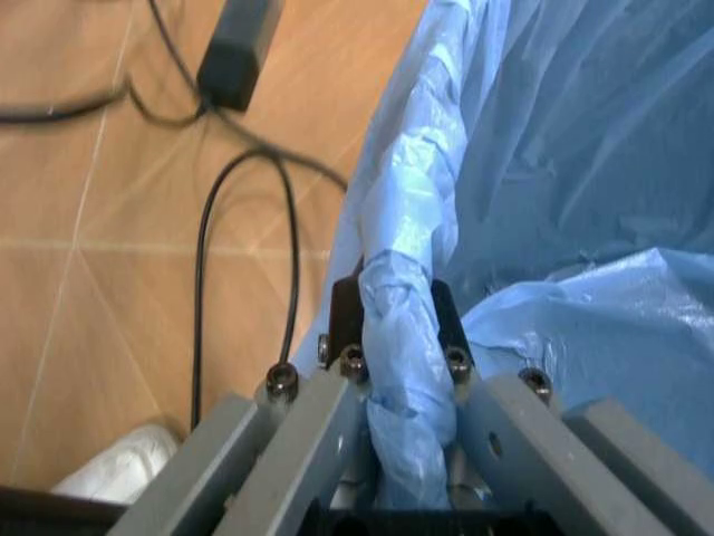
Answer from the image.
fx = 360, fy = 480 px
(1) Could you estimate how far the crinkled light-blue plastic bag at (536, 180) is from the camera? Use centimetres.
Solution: The depth is 20.5 centimetres.
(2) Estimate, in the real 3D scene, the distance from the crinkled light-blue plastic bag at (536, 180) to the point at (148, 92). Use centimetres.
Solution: I get 42.8 centimetres.
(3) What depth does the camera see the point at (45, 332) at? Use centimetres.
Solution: It's about 35.2 centimetres away.
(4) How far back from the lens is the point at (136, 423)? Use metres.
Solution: Roughly 0.326 metres.
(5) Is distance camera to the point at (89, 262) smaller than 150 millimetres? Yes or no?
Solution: No.
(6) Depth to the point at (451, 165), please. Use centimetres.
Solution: That's 11.2 centimetres.
